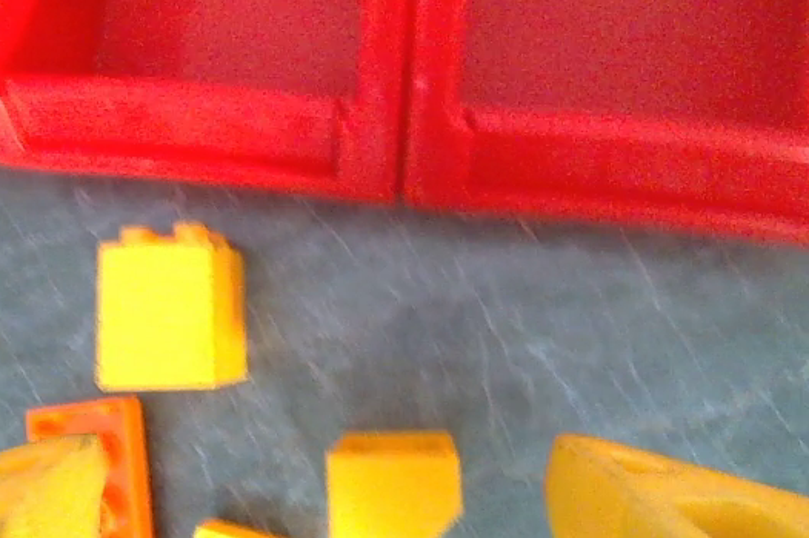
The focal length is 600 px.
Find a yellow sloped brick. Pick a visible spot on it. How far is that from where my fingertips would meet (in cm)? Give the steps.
Where the fingertips would meet: at (327, 463), depth ≈ 9.3 cm
Yellow sloped brick: at (391, 501), depth ≈ 14.2 cm
Ahead = object depth - fingertip depth = 14.2 - 9.3 = 4.9 cm
Right of the fingertips ≈ 1.5 cm
Down from the fingertips ≈ 2.7 cm
Distance = √(ahead² + right² + down²) = √(4.9² + 1.5² + 2.7²) = 5.8 cm
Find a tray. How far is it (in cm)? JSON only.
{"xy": [380, 151], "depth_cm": 14.3}
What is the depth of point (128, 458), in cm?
17.1
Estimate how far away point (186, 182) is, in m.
0.196
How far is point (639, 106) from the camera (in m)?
0.177
